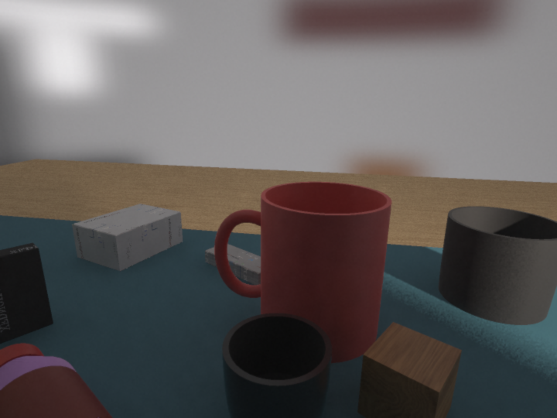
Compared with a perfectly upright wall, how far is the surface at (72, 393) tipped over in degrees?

61

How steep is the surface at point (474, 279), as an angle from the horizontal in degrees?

89

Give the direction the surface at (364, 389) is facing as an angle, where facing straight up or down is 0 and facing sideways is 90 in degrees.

90

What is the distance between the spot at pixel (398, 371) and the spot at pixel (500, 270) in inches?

6.0

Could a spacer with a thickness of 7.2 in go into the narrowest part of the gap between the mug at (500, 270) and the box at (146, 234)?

Yep

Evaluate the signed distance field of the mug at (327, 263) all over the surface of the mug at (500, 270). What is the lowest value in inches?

3.1

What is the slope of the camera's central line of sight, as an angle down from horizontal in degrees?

17

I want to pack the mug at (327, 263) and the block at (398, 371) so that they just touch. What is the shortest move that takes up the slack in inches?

0.9

